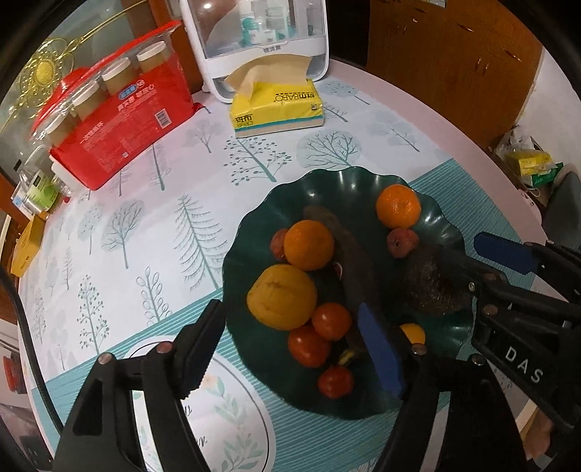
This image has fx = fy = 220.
Operator: If a banner gradually covered the image from the bottom up, which of the yellow tissue pack at <275, 99> or the yellow fruit at <281, 298> would be hidden first?
Robot: the yellow fruit
Operator: To get the yellow fruit at <281, 298> sharp after focusing on the yellow tissue pack at <275, 99>, would the focus have to move farther out?
Robot: no
